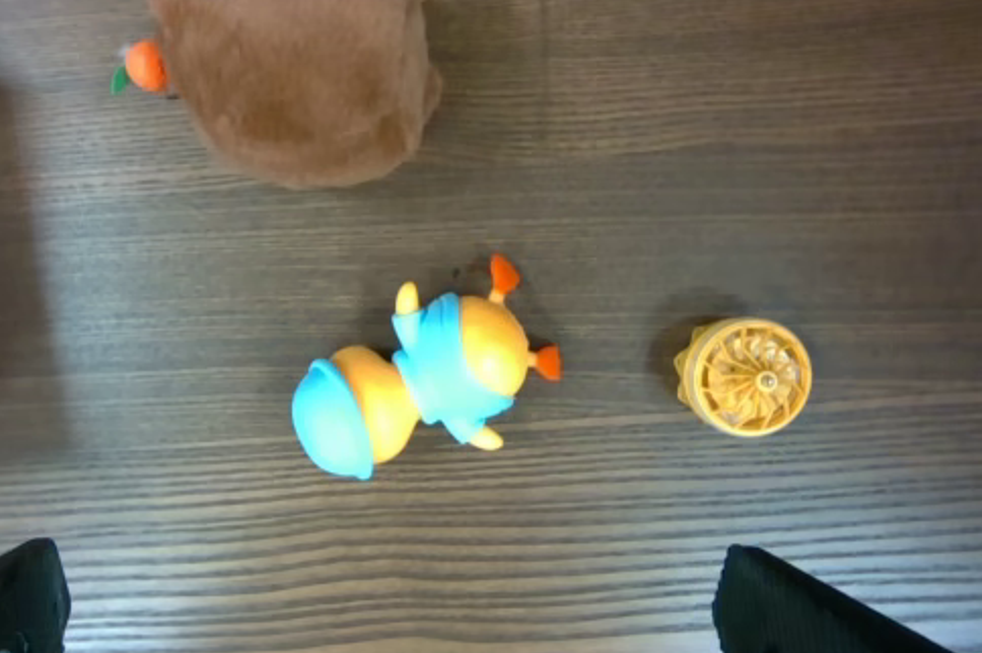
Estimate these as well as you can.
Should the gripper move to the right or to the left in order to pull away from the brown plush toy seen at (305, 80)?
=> right
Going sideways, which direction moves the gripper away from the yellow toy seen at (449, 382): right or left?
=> left
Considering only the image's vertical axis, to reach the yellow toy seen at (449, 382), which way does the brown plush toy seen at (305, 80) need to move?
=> down
